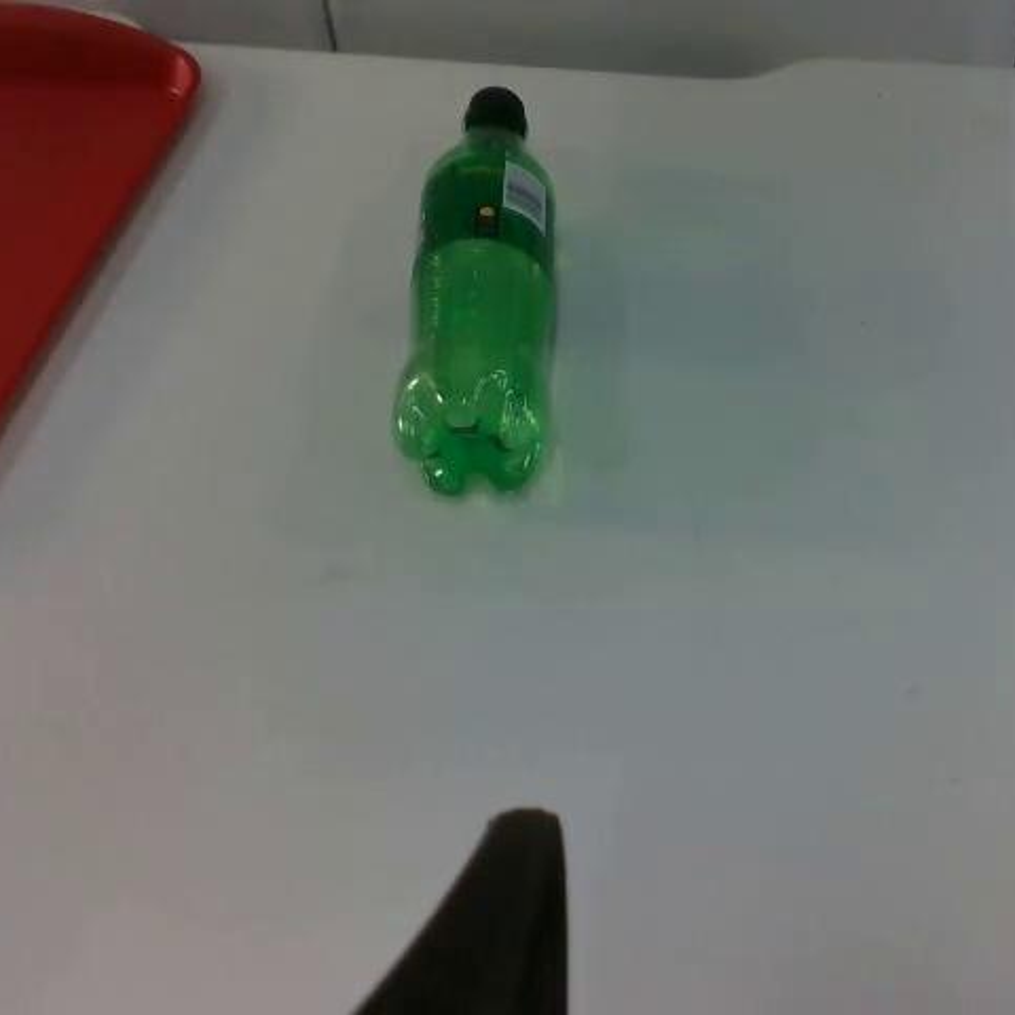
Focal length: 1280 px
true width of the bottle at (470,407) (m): 0.059
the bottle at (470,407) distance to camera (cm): 48.9
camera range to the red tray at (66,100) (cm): 71.6
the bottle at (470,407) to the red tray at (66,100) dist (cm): 38.7
